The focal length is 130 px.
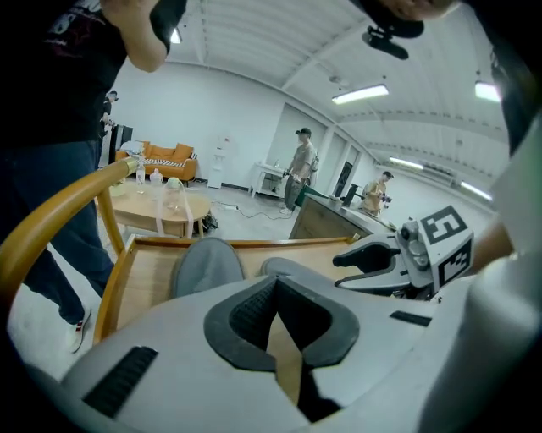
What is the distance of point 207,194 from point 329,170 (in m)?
3.793

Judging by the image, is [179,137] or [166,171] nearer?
[166,171]

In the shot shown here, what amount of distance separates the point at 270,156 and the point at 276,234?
2.296 metres

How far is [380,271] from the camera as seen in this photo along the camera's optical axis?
13.3 centimetres

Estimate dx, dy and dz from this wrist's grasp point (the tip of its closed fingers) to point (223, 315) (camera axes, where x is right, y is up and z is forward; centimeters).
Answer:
(-3.8, -0.6, -4.9)

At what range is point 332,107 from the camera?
103.02 inches

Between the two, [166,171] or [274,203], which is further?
[274,203]

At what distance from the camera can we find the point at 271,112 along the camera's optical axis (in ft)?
8.540

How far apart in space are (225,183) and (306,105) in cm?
298.9

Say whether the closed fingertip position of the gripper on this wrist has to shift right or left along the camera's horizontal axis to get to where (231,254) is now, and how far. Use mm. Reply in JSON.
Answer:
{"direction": "left", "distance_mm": 84}

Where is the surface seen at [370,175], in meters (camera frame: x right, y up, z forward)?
(4.088, 1.666, 4.598)

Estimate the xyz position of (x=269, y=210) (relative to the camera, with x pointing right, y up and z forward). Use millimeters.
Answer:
(-97, 84, 2520)

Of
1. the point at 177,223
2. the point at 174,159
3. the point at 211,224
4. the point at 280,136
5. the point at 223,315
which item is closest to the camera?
the point at 223,315

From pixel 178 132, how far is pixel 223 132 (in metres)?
1.027

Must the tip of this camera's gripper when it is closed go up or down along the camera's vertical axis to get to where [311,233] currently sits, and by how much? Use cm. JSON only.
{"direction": "down", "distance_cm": 6.0}

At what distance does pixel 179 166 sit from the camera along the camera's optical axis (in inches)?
83.08

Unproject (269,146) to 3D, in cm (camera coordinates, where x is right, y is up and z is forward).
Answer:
(-12.4, 170.5, 299.3)

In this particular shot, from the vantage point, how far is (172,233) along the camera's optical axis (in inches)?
25.09

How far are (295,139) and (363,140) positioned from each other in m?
2.586

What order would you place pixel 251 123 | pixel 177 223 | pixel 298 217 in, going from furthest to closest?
pixel 251 123 > pixel 298 217 > pixel 177 223

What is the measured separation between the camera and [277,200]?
3371 mm

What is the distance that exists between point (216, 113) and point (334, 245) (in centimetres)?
333.5

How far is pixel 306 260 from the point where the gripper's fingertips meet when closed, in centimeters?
21.7

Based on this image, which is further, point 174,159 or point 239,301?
point 174,159

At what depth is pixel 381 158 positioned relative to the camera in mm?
4031

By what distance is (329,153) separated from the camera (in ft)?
12.313

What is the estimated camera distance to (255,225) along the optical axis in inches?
71.05
